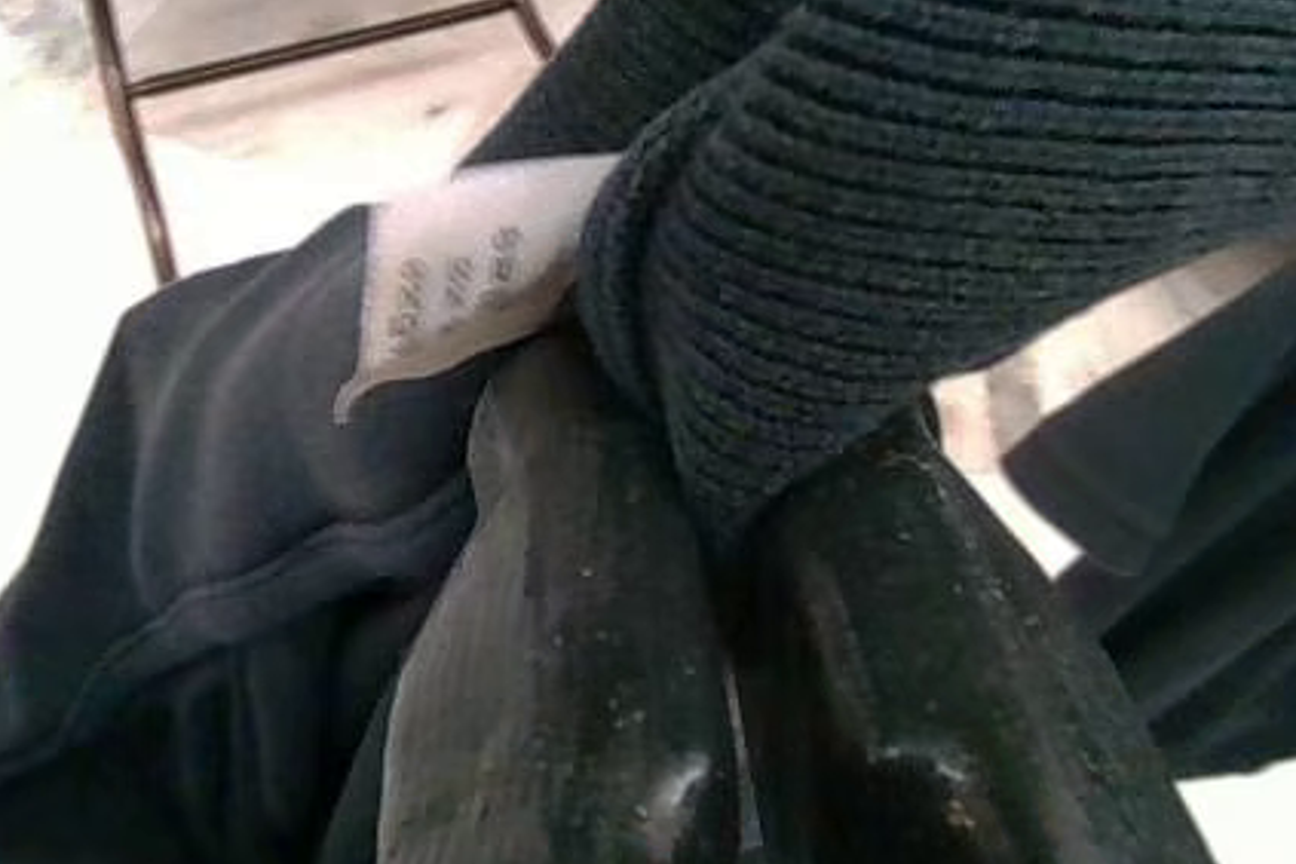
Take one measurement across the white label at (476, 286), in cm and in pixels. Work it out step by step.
True size ≈ 1.2 cm
Edges: (430, 186), (503, 345)
Apparent size = √((503 - 430)² + (345 - 186)²) = 175 px
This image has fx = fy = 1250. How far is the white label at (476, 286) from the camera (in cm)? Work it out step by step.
Depth = focal length · true size / apparent size = 1250 · 1.2 / 175 = 8.6 cm
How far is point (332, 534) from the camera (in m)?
0.127
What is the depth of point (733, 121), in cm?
6.2
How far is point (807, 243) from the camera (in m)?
0.061
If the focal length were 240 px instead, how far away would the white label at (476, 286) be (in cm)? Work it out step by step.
Depth = focal length · true size / apparent size = 240 · 1.2 / 175 = 1.6 cm
